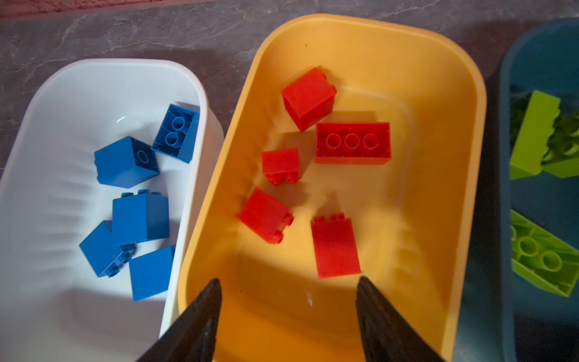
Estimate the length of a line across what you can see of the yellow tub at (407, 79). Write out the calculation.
True size: about 16.4 cm
Edge pixels: (211, 179), (471, 215)
Apparent size = sqrt((471 - 211)^2 + (215 - 179)^2) = 262 px
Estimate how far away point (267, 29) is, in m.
0.242
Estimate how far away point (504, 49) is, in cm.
20.5
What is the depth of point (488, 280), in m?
0.122
